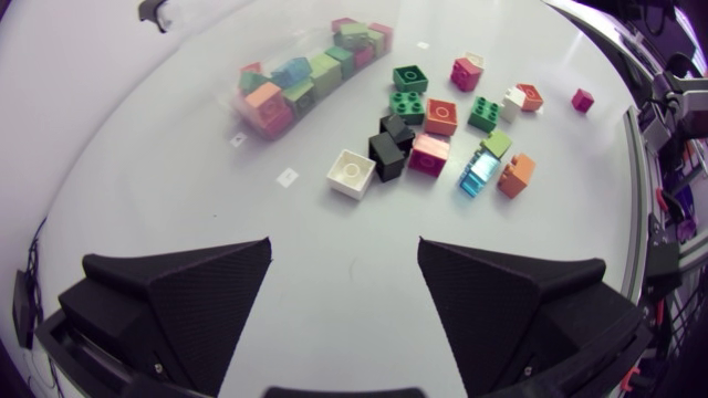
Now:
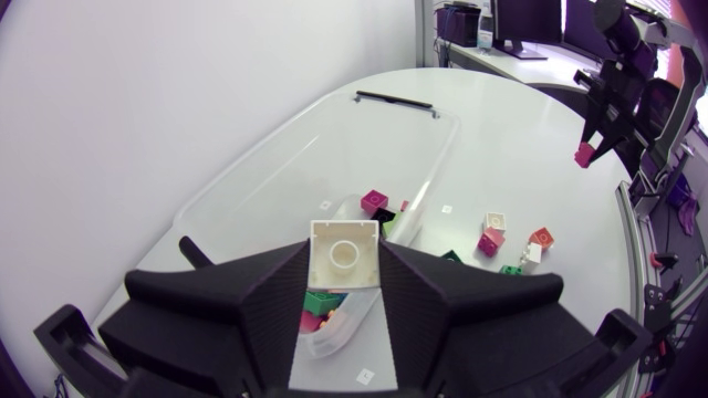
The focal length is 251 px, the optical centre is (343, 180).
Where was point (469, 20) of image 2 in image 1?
out of view
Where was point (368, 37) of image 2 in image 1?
out of view
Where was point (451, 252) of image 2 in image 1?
[415, 67]
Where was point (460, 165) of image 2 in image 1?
[449, 21]
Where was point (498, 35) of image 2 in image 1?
out of view
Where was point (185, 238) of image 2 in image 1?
[146, 1]
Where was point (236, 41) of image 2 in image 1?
out of view
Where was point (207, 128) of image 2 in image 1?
out of view
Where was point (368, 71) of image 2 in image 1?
out of view
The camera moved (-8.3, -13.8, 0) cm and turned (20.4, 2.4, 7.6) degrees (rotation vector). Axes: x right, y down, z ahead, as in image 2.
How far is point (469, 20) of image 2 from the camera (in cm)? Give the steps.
In image 1: out of view, so can't triangulate
Depth ≈ 99.7 cm
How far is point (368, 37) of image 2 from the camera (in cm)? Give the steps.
In image 1: out of view, so can't triangulate
Depth ≈ 88.7 cm
